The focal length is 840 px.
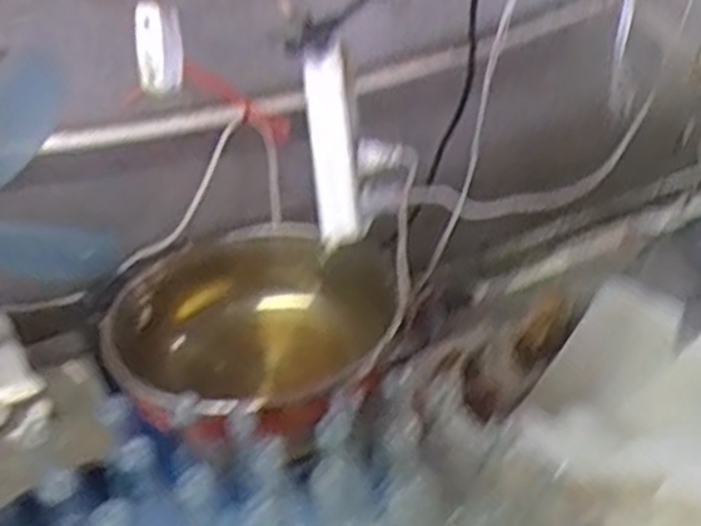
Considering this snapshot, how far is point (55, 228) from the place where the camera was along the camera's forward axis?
95.2cm

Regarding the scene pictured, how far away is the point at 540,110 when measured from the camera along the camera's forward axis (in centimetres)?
128.3

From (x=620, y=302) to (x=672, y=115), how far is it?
0.525 m

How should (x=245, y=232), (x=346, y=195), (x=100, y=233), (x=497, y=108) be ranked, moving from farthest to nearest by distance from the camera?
1. (x=497, y=108)
2. (x=245, y=232)
3. (x=100, y=233)
4. (x=346, y=195)

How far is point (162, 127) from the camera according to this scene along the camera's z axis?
1.035 meters

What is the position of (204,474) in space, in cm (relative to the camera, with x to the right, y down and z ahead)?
(-12.7, 18.4, 73.8)

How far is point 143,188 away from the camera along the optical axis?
1046 millimetres

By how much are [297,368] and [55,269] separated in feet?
1.036

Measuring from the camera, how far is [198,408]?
2.724 ft

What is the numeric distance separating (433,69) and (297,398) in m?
0.543

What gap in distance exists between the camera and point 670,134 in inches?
57.58

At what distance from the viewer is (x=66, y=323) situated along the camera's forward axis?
3.446ft

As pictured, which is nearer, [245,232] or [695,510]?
[695,510]

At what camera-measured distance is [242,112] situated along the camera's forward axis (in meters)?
1.059

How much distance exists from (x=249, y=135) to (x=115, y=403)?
39.9cm

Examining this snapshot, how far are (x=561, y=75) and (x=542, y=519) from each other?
0.753 m

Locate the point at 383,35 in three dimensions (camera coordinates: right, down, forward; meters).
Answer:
(0.042, -0.289, 1.067)

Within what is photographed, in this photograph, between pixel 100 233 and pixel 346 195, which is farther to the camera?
pixel 100 233

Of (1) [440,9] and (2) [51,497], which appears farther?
(1) [440,9]

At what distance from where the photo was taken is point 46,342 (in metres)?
1.056

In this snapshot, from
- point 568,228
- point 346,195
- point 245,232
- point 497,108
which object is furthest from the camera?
point 568,228

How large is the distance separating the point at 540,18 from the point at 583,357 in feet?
1.630

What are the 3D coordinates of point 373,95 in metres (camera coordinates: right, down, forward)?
(0.031, -0.221, 1.111)
